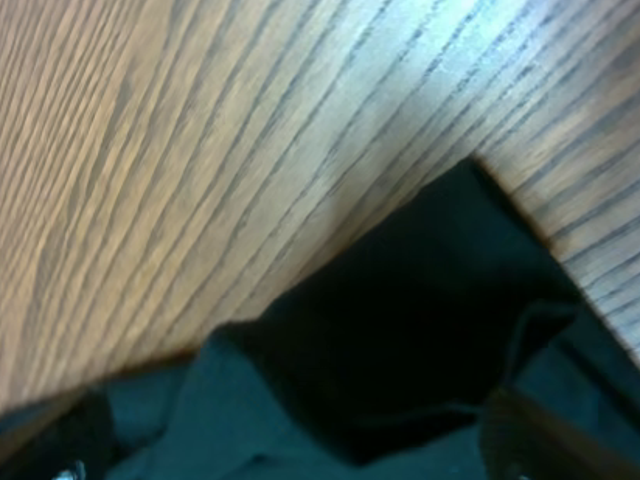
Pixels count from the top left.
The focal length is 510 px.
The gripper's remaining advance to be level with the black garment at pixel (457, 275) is 0.066 metres.
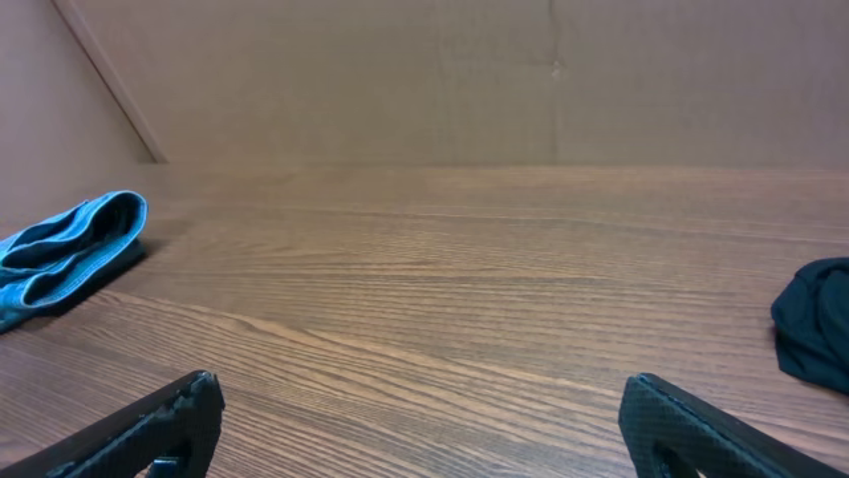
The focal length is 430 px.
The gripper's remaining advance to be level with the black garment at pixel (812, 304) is 0.168 metres.
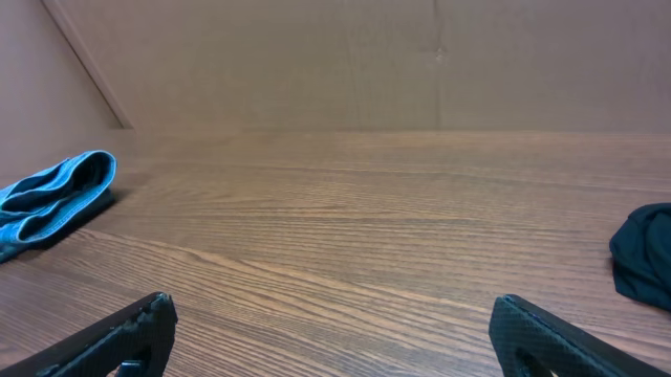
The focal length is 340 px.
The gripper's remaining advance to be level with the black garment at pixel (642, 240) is 0.168 metres.
